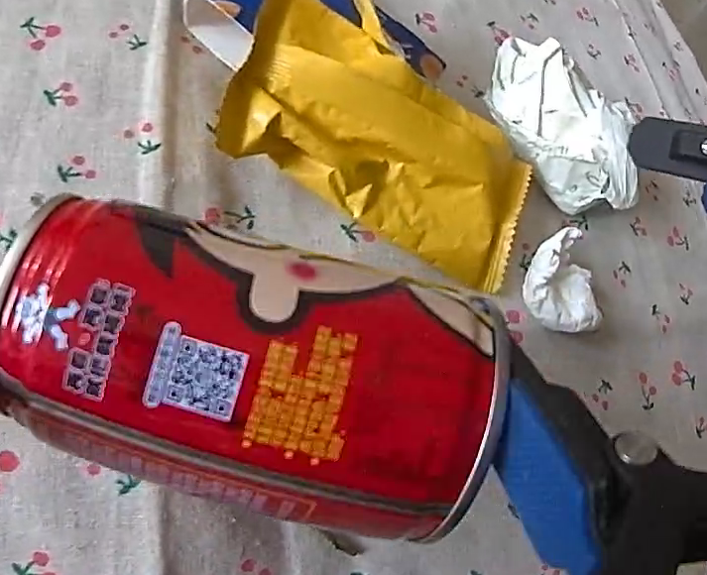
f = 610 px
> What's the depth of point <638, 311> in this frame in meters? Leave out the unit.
0.259
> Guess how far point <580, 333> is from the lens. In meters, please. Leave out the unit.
0.240
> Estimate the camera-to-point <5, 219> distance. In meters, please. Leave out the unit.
0.159
